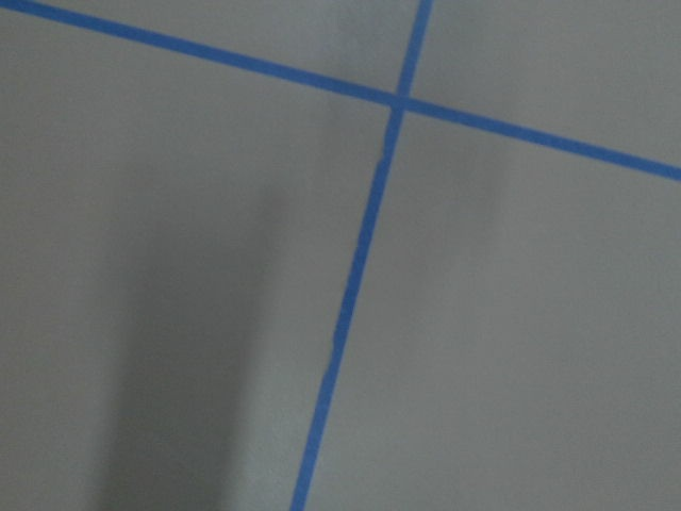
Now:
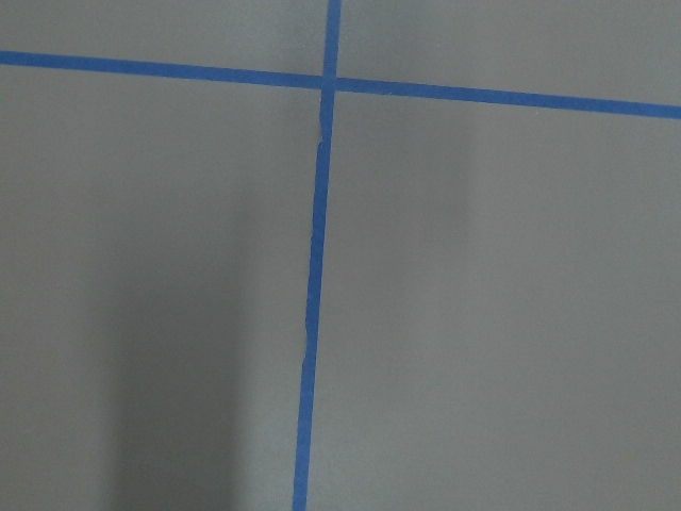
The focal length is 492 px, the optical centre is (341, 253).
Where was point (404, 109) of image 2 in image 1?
[471, 140]
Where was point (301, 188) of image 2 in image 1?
[353, 202]
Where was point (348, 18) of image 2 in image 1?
[430, 40]
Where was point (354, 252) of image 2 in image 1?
[395, 276]
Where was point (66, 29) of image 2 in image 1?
out of view
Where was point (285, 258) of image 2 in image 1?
[325, 269]
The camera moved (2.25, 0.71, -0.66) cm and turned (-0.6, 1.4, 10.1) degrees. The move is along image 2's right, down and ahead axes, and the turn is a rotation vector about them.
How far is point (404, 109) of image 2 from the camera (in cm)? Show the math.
In image 1: (471, 140)
Lens distortion: small
With the camera's turn undone = (471, 140) rotated by (0.6, -1.4, -10.1) degrees = (436, 115)
Shift in x = 436 − 404 = 32 px
Pixels from centre = 436 − 341 = 95 px
Depth = (focal length × move right − pixels from centre × move ahead) ÷ shift = (492 × 2.25 − 95 × (-0.66)) ÷ 32 = (1107 − (-62.7)) ÷ 32 = 1169.7 ÷ 32 = 36.6 cm
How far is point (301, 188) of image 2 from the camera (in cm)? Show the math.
In image 1: (353, 202)
Lens distortion: small
With the camera's turn undone = (353, 202) rotated by (0.6, -1.4, -10.1) degrees = (331, 197)
Shift in x = 331 − 301 = 30 px
Pixels from centre = 331 − 341 = -10 px
Depth = (focal length × move right − pixels from centre × move ahead) ÷ shift = (492 × 2.25 − (-10) × (-0.66)) ÷ 30 = (1107 − 6.6) ÷ 30 = 1100.4 ÷ 30 = 36.7 cm
